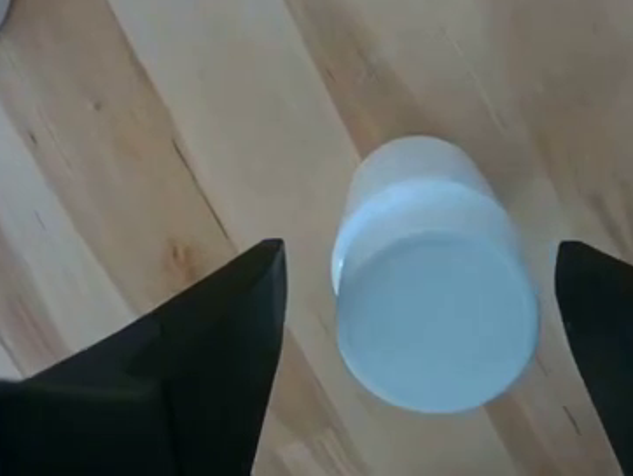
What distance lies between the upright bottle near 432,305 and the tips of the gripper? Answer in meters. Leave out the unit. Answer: 0.012
